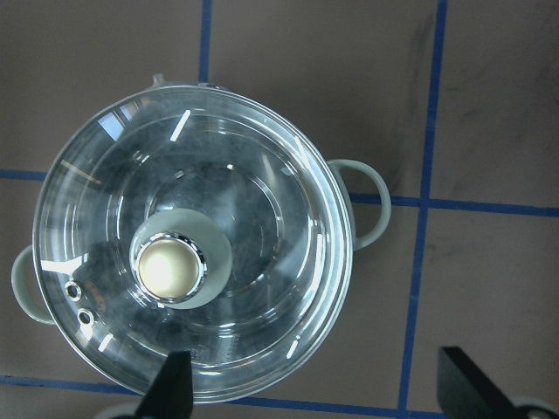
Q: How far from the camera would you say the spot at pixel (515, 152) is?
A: Estimated at 42.7 cm.
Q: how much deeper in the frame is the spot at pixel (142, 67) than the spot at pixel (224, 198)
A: by 6.5 cm
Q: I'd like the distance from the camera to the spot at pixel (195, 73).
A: I'd say 42.6 cm.
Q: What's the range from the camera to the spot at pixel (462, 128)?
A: Approximately 42.5 cm.
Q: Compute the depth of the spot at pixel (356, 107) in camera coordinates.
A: The camera is 42.6 cm from the spot at pixel (356, 107).
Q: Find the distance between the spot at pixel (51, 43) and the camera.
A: About 42.6 cm from the camera.
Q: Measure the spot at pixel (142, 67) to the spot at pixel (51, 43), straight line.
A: Close to 10.0 cm.
